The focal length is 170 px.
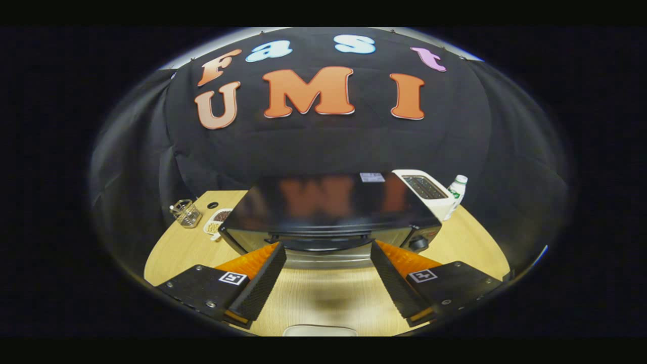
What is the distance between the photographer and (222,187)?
0.92 meters

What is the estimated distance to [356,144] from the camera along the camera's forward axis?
729 millimetres

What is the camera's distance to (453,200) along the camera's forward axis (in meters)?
0.33

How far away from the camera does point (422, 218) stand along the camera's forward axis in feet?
0.77

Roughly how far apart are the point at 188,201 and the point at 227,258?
0.36 m

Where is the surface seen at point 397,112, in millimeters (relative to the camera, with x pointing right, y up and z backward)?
(316, 392, -620)

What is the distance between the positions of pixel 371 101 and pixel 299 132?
35.6cm

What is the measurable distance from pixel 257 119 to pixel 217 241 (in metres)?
0.61

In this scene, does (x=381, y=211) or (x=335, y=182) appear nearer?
(x=381, y=211)

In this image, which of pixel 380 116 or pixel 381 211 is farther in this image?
pixel 380 116

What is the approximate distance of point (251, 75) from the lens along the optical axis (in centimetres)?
51.7

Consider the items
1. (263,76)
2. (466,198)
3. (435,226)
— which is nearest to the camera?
(435,226)

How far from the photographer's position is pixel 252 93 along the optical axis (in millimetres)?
575

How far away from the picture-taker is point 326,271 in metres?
0.34

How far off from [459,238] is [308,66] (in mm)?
922

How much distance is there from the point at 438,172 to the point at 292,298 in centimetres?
95.1

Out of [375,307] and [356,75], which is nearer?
[375,307]

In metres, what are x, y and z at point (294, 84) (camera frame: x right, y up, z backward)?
(-0.141, 0.507, -0.559)

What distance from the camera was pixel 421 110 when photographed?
0.60 m

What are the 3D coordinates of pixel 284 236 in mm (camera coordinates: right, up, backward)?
(-63, -80, -227)

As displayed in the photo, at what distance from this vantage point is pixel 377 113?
631 mm

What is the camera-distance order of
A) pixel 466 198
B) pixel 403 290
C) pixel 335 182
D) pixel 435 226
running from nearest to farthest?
pixel 403 290
pixel 435 226
pixel 335 182
pixel 466 198

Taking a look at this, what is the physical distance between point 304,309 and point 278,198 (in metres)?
0.27
